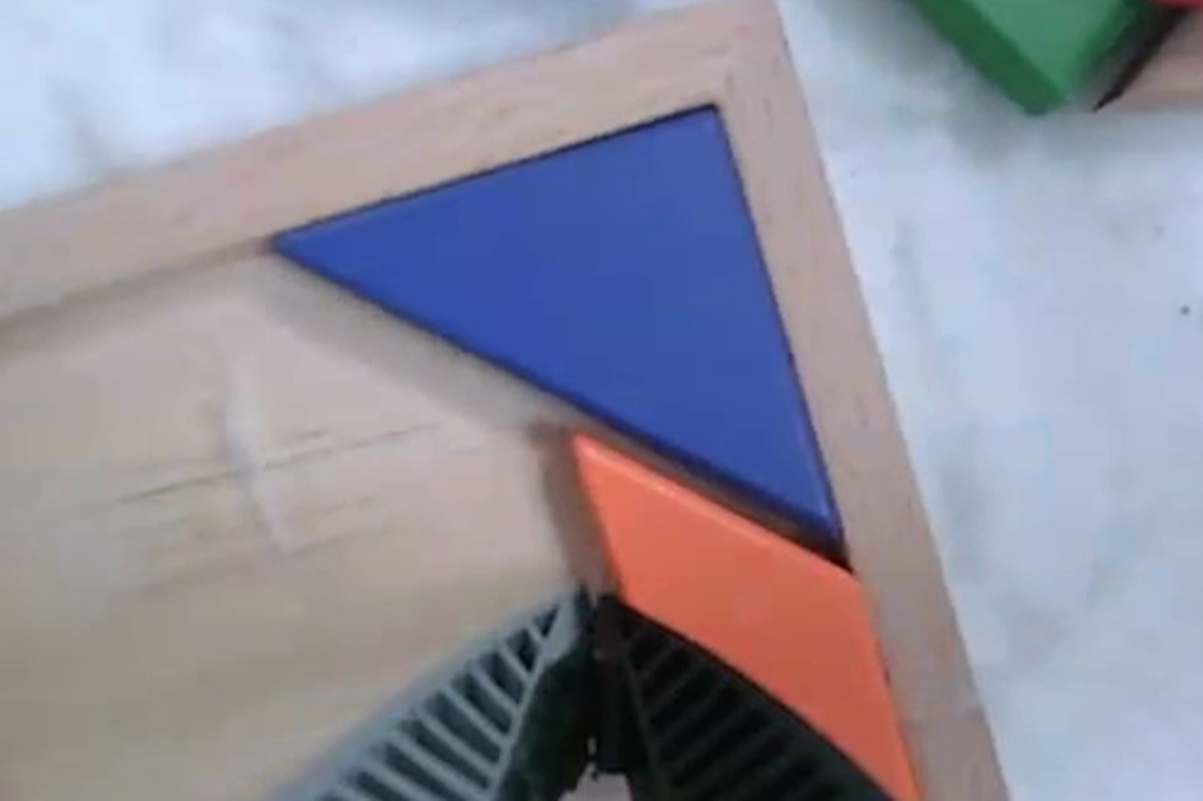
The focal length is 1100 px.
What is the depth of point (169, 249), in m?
0.11
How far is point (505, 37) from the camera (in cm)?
12.1
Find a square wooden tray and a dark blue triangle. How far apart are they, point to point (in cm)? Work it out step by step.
Square wooden tray: at (838, 373), depth ≈ 12.1 cm
Dark blue triangle: at (595, 286), depth ≈ 11.7 cm
Difference in the image plane ≈ 2.8 cm
Depth difference = 12.1 − 11.7 = 0.4 cm
Straight-line distance = √(difference in the image plane² + depth difference²) = √(2.8² + 0.4²) = 2.8 cm
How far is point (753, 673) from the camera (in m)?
0.12
